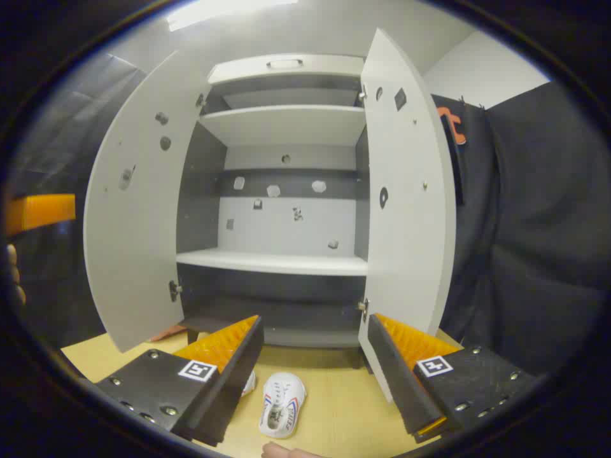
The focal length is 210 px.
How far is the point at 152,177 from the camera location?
1.065 ft

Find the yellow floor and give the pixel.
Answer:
(344, 407)

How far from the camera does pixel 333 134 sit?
61.4 centimetres

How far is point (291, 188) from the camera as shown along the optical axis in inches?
28.53

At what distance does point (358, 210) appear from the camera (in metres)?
0.644

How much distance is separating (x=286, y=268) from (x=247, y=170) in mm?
505

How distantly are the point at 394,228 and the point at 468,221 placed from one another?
0.756 m

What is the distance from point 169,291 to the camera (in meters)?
0.393

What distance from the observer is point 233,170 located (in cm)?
73.2

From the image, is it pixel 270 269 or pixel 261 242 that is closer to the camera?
pixel 270 269

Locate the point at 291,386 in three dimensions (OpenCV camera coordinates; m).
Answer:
(-0.037, 0.398, 0.325)

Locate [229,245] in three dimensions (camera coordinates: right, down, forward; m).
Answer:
(-0.288, 0.071, 0.733)

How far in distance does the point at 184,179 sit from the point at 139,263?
0.927 ft

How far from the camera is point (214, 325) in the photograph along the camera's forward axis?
44.4 cm

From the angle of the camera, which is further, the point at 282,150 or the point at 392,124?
the point at 282,150

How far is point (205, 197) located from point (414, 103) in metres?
0.636

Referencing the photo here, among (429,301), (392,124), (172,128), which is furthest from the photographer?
(172,128)

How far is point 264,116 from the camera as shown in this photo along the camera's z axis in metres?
0.502
